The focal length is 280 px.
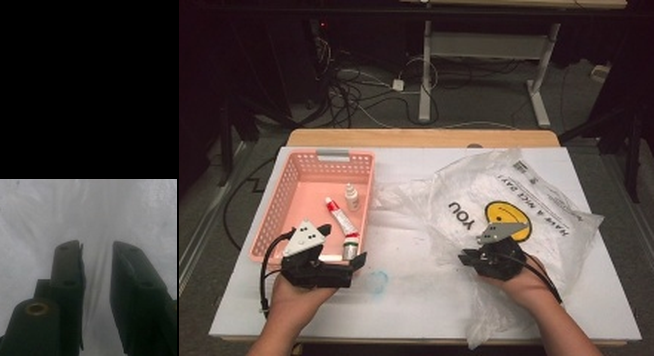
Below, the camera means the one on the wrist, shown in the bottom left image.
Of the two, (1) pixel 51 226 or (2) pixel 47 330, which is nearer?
(2) pixel 47 330

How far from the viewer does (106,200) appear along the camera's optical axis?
15.0 cm

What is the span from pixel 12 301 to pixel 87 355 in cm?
4.5

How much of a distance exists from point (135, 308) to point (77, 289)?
0.016m

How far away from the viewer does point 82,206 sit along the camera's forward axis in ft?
0.489

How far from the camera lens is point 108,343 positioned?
103 mm

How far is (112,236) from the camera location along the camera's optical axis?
0.425ft

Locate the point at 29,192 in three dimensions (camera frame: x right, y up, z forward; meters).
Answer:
(-0.033, 0.042, 0.155)

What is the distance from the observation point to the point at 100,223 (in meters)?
0.136

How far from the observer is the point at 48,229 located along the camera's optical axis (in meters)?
0.144

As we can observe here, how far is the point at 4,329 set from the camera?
0.397 ft

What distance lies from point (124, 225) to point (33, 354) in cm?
9.1

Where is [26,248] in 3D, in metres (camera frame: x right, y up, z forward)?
(-0.031, 0.009, 0.139)

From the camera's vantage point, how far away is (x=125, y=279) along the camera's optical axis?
83 mm

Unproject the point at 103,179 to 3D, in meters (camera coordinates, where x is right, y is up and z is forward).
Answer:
(0.008, 0.049, 0.157)

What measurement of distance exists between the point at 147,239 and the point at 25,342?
9.5 centimetres

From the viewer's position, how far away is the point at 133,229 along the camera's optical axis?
13.3 cm

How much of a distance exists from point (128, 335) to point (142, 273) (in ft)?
0.059
